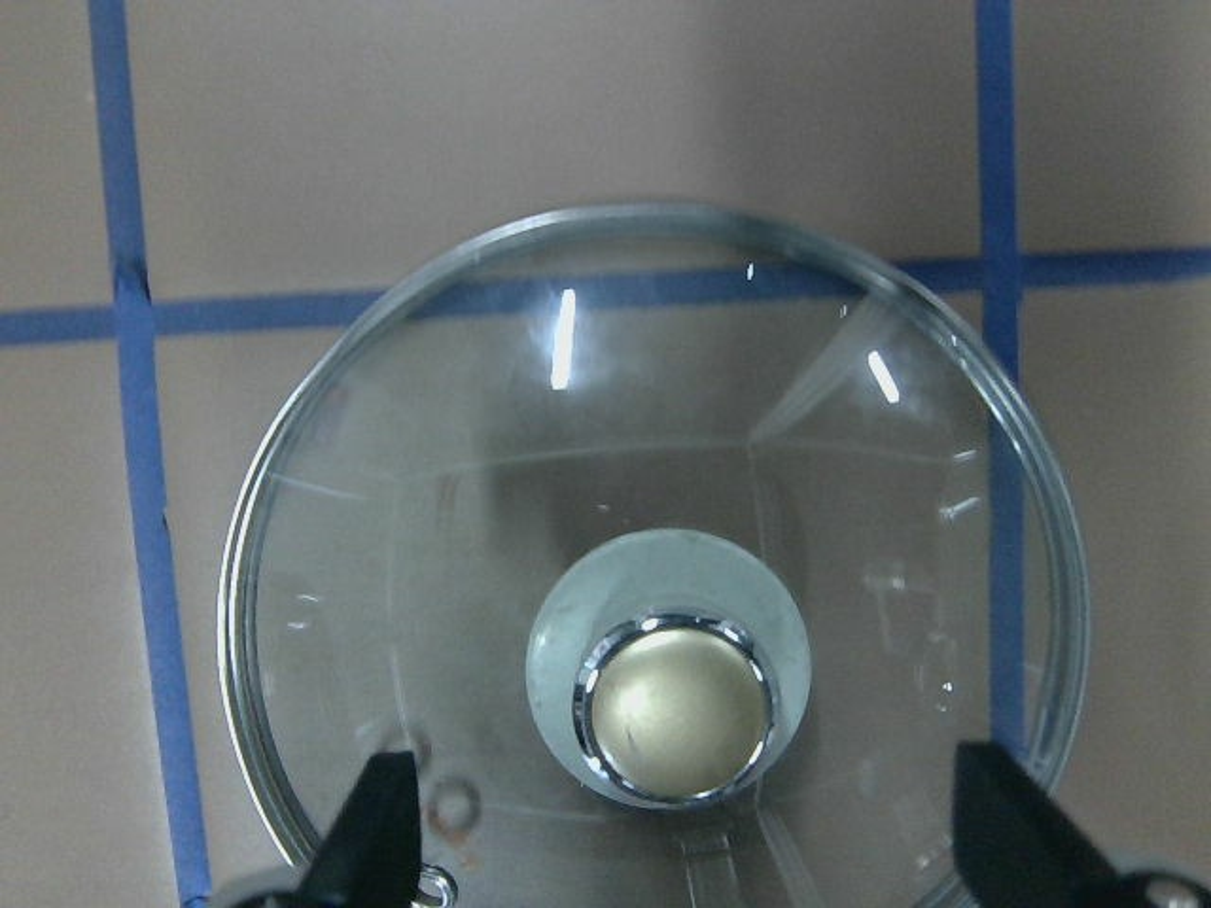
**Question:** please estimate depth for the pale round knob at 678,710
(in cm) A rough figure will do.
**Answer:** 18 cm

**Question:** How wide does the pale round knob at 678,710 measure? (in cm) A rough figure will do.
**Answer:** 4 cm

